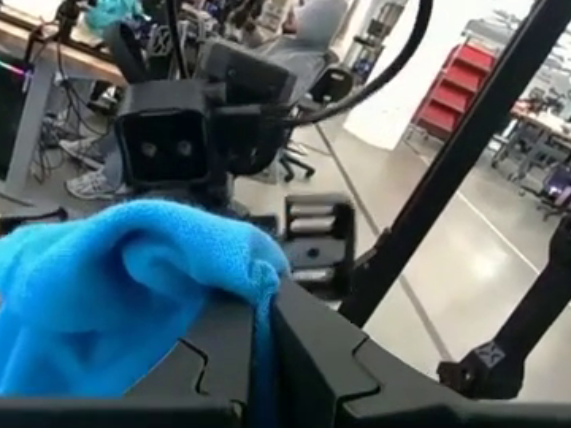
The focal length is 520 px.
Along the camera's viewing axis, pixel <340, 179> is 424.0 cm out.
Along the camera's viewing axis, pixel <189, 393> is 5.9 cm out.
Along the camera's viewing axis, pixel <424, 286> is 324.7 cm out.
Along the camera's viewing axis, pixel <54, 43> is 187.9 cm out.
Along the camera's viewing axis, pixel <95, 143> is 287.5 cm out.
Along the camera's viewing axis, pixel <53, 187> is 239.0 cm out.
